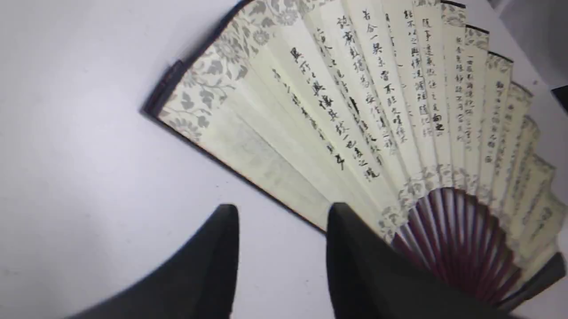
**Question:** Along the viewing direction, how far away is the point at (239, 108) in centimetres?
**Answer:** roughly 22.0 centimeters

**Question:** Along the viewing direction, how far away is the point at (364, 277) in centimetres?
**Answer:** roughly 7.7 centimeters

**Question:** Along the viewing direction, how far away is the point at (498, 67) in centimetres?
**Answer:** roughly 48.0 centimeters

**Question:** Along the viewing direction, how far away is the point at (35, 158) in centimetres?
**Answer:** roughly 15.9 centimeters

